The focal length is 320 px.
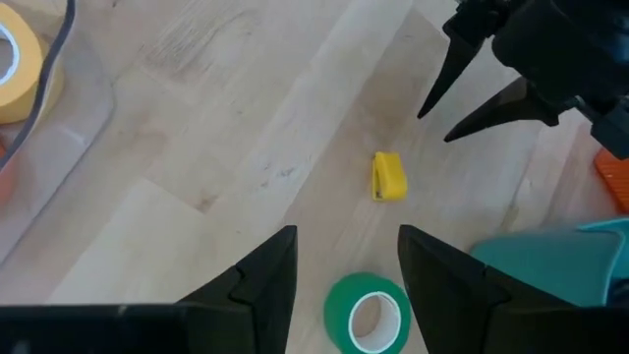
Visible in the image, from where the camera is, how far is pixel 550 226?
327 mm

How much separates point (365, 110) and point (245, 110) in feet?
0.321

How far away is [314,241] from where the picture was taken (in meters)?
0.240

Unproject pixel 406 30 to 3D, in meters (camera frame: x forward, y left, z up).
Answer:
(0.285, -0.080, 0.134)

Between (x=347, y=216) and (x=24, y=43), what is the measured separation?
0.221 metres

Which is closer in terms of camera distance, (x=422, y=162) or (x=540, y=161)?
(x=422, y=162)

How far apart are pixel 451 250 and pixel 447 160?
0.732 feet

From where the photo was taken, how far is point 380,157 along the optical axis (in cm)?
25.0

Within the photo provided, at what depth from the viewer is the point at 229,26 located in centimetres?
23.2

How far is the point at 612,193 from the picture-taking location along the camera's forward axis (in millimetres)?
362

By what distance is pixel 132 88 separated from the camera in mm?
207

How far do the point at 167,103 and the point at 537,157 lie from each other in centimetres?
35.0

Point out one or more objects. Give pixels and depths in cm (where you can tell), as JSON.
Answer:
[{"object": "yellow tape roll", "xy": [15, 59]}, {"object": "green roll", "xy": [340, 307], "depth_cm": 22.4}]

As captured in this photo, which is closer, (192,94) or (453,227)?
(192,94)

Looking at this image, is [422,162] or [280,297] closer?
[280,297]

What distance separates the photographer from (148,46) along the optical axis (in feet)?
0.695

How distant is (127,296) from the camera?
0.645 ft

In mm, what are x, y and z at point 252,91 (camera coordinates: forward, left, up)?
(233, 48, 65)
